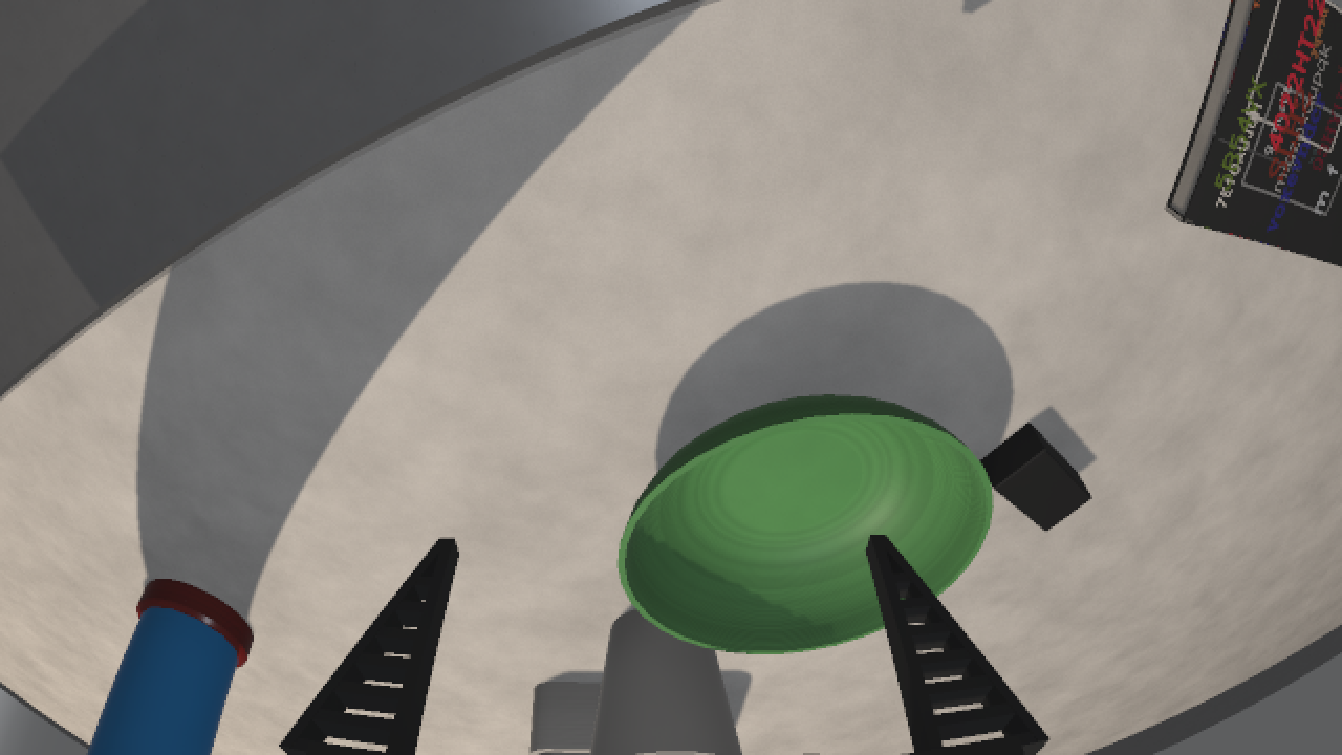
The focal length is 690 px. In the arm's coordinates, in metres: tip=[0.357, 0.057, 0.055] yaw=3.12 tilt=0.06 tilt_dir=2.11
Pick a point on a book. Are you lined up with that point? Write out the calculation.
Book: at (1271, 131)
Where the gripper would land: (648, 222)
Offset right in the picture ~ 0.259 m
Offset up in the picture ~ 0.064 m
Picture right, in the arm's axes = (cos(yaw), sin(yaw)) = (cos(3.12), sin(3.12)) = (-1.000, 0.022)
Picture up, in the arm's axes = (-sin(yaw), cos(yaw)) = (-0.022, -1.000)
Move = offset right * picture right + offset up * picture up = 0.259 * (-1.000, 0.022) + 0.064 * (-0.022, -1.000) = (-0.260, -0.058) m
Target = tip + move = (0.357, 0.057) + (-0.260, -0.058) = (0.097, -0.001) m
Distance to move = sqrt((-0.260)**2 + (-0.058)**2) = 0.266 m
Lined up (within 0.02 m)? 0.266 >= 0.02, so no
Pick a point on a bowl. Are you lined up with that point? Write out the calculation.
Bowl: at (799, 523)
Where the gripper would land: (648, 222)
Offset right in the picture ~ 0.073 m
Offset up in the picture ~ -0.160 m
Picture right, in the arm's axes = (cos(yaw), sin(yaw)) = (cos(3.12), sin(3.12)) = (-1.000, 0.022)
Picture up, in the arm's axes = (-sin(yaw), cos(yaw)) = (-0.022, -1.000)
Move = offset right * picture right + offset up * picture up = 0.073 * (-1.000, 0.022) + (-0.160) * (-0.022, -1.000) = (-0.069, 0.162) m
Target = tip + move = (0.357, 0.057) + (-0.069, 0.162) = (0.288, 0.219) m
Distance to move = sqrt((-0.069)**2 + 0.162**2) = 0.176 m
Lined up (within 0.02 m)? 0.176 >= 0.02, so no
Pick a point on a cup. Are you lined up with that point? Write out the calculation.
Cup: at (661, 695)
Where the gripper would land: (648, 222)
Offset right in the picture ~ 0.002 m
Offset up in the picture ~ -0.227 m
Picture right, in the arm's axes = (cos(yaw), sin(yaw)) = (cos(3.12), sin(3.12)) = (-1.000, 0.022)
Picture up, in the arm's axes = (-sin(yaw), cos(yaw)) = (-0.022, -1.000)
Move = offset right * picture right + offset up * picture up = 0.002 * (-1.000, 0.022) + (-0.227) * (-0.022, -1.000) = (0.003, 0.227) m
Target = tip + move = (0.357, 0.057) + (0.003, 0.227) = (0.360, 0.284) m
Distance to move = sqrt(0.003**2 + 0.227**2) = 0.227 m
Lined up (within 0.02 m)? 0.227 >= 0.02, so no
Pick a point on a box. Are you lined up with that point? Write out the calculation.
Box: at (1034, 477)
Where the gripper would land: (648, 222)
Offset right in the picture ~ 0.186 m
Offset up in the picture ~ -0.120 m
Picture right, in the arm's axes = (cos(yaw), sin(yaw)) = (cos(3.12), sin(3.12)) = (-1.000, 0.022)
Picture up, in the arm's axes = (-sin(yaw), cos(yaw)) = (-0.022, -1.000)
Move = offset right * picture right + offset up * picture up = 0.186 * (-1.000, 0.022) + (-0.120) * (-0.022, -1.000) = (-0.183, 0.124) m
Target = tip + move = (0.357, 0.057) + (-0.183, 0.124) = (0.174, 0.181) m
Distance to move = sqrt((-0.183)**2 + 0.124**2) = 0.221 m
Lined up (within 0.02 m)? 0.221 >= 0.02, so no
